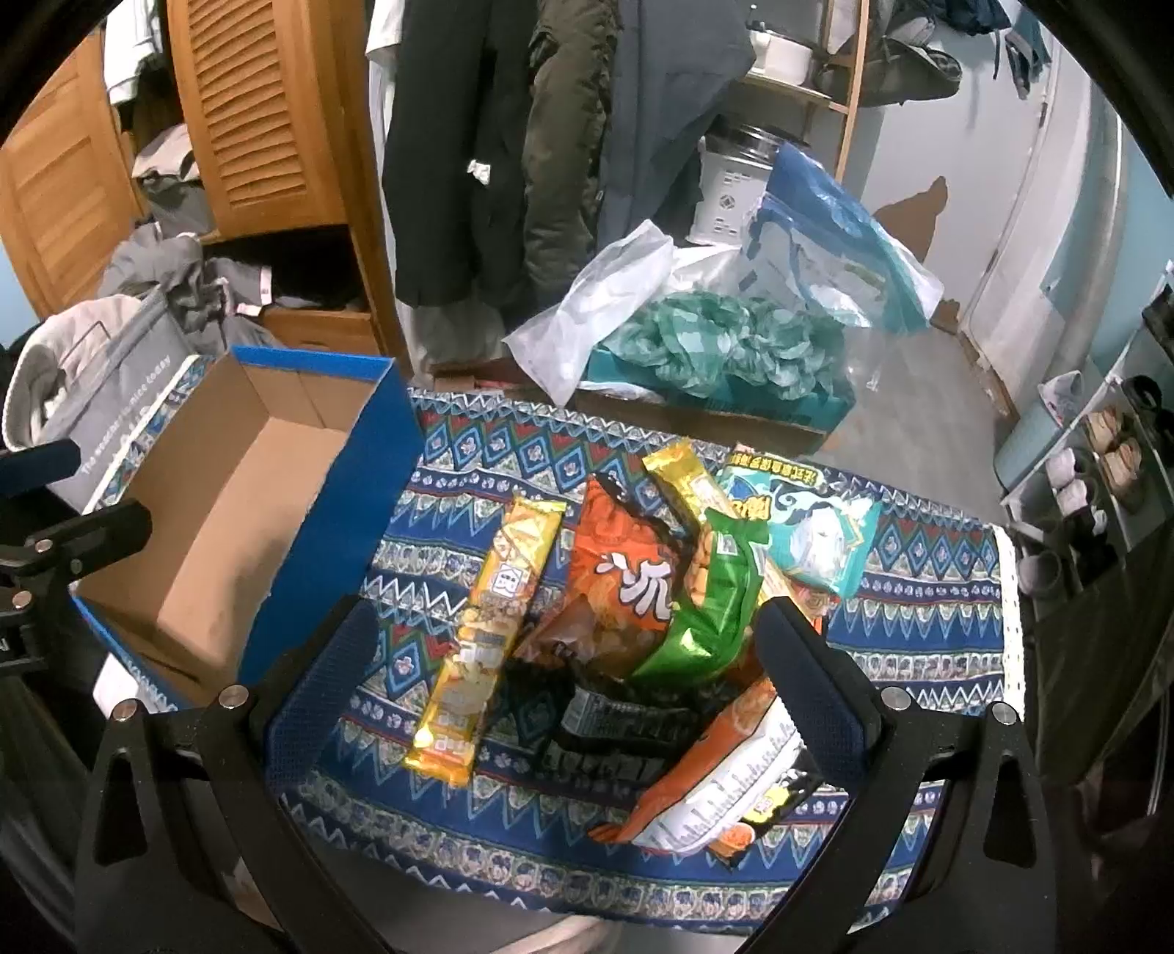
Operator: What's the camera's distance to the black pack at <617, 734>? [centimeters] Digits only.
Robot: 24.0
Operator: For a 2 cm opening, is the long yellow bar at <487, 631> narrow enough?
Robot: nope
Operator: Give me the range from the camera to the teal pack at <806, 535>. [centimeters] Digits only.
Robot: 31.7
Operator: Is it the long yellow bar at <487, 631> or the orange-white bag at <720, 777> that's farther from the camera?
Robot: long yellow bar
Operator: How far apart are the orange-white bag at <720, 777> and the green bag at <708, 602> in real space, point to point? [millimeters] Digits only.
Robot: 111
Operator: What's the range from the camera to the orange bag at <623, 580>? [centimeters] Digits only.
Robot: 28.8
